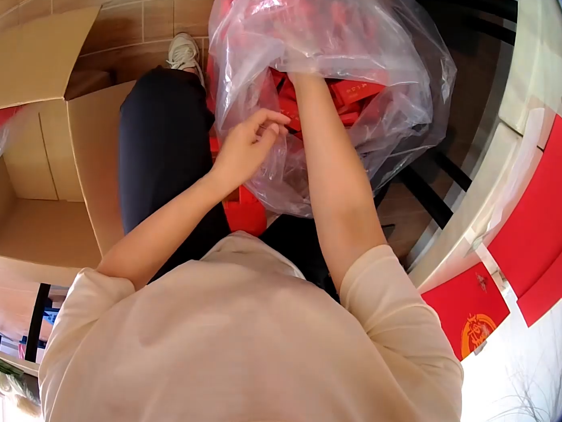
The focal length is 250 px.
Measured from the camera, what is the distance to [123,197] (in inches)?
11.88

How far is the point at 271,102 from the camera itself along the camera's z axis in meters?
0.43

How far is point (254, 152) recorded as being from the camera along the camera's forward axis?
30.0cm

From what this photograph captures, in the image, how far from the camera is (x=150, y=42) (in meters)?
0.54

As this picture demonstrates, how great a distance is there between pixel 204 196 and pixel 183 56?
1.626ft

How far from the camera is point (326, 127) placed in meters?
0.31

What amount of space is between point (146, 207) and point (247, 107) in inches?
8.29

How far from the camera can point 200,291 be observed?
243 millimetres

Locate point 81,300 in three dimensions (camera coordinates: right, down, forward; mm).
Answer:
(-204, 97, 184)

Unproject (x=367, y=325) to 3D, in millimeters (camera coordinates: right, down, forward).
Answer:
(85, 108, 209)

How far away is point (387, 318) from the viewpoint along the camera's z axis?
7.79 inches

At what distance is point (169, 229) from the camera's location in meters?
0.28

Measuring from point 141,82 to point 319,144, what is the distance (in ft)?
0.82

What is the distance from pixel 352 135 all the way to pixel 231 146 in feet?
0.85

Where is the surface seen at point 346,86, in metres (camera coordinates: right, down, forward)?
(0.154, -0.276, 0.494)

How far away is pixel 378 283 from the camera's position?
218mm
